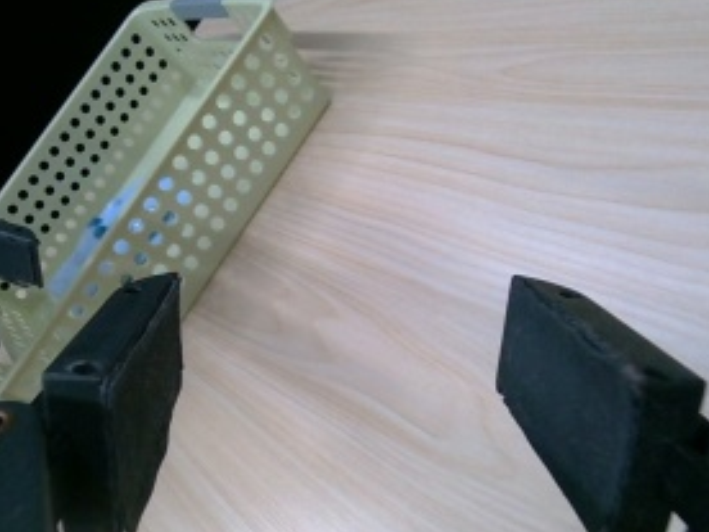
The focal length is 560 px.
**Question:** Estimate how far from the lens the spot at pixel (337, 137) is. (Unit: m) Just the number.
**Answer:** 0.367

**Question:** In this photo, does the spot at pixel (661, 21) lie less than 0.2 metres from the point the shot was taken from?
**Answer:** no

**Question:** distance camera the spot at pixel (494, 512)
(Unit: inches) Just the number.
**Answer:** 8.4

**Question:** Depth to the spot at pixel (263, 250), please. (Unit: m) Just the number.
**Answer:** 0.353

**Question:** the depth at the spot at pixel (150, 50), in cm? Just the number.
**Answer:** 48.5

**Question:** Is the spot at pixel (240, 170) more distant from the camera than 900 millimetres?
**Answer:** no

